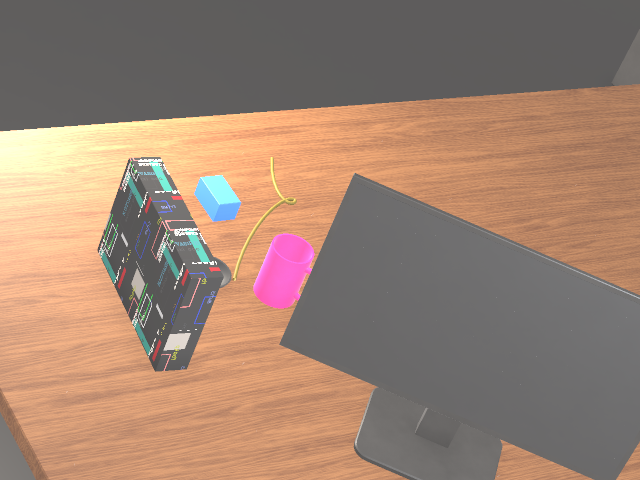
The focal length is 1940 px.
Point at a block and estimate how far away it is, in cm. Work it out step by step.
Pixel: (217, 198)
Opposite edges: (203, 177), (231, 219)
Apparent size = sqrt((231 - 203)^2 + (219 - 177)^2) = 50 px
True size ≈ 8.3 cm
Depth = focal length * true size / apparent size = 1940 * 8.3 / 50 = 322.0 cm
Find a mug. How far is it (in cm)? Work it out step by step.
Pixel: (283, 271)
Opposite edges: (271, 305), (299, 237)
Apparent size = sqrt((299 - 271)^2 + (305 - 237)^2) = 74 px
True size ≈ 11.8 cm
Depth = focal length * true size / apparent size = 1940 * 11.8 / 74 = 309.4 cm
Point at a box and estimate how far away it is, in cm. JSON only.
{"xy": [159, 264], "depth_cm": 286.9}
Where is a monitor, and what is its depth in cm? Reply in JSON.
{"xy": [469, 343], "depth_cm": 283.4}
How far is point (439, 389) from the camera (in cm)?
289.4
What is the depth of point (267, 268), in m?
3.070
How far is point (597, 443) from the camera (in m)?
2.882
